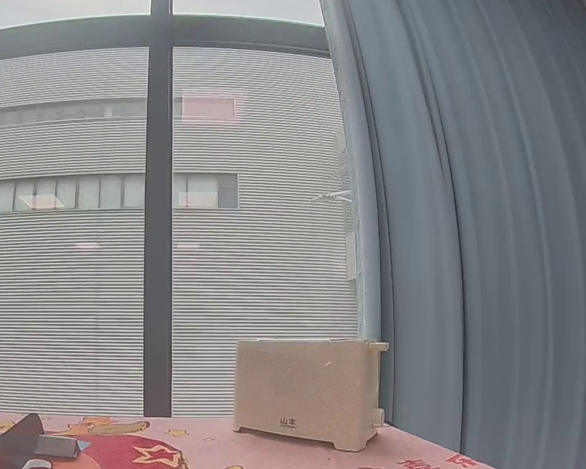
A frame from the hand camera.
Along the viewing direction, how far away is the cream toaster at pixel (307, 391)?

Approx. 533 mm.

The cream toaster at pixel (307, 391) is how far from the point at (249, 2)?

Approx. 1377 mm.

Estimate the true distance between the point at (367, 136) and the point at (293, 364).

Approx. 756 mm.

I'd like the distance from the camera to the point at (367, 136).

Approx. 1102 mm.

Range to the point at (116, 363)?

Approx. 913 mm.

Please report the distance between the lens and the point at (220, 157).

Approx. 1123 mm.

